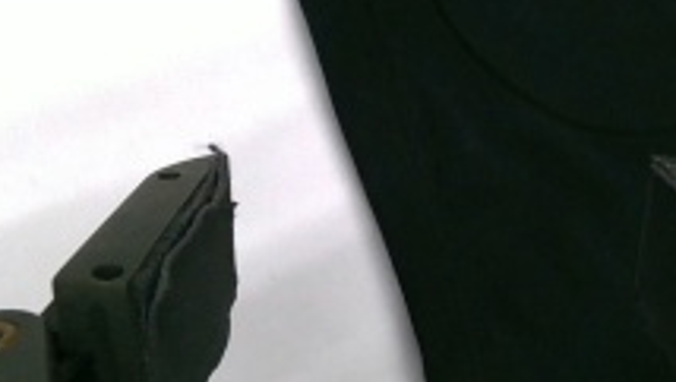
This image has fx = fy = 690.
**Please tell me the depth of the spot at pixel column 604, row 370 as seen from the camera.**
The camera is separated from the spot at pixel column 604, row 370 by 0.163 m.

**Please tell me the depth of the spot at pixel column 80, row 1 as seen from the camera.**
The camera is separated from the spot at pixel column 80, row 1 by 0.172 m.

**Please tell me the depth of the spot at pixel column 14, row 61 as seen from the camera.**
The camera is separated from the spot at pixel column 14, row 61 by 0.165 m.

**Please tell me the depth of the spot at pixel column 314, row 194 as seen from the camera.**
The camera is separated from the spot at pixel column 314, row 194 by 0.166 m.

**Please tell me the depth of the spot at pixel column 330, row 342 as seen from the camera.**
The camera is separated from the spot at pixel column 330, row 342 by 0.156 m.

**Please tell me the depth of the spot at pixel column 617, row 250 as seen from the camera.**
The camera is separated from the spot at pixel column 617, row 250 by 0.174 m.

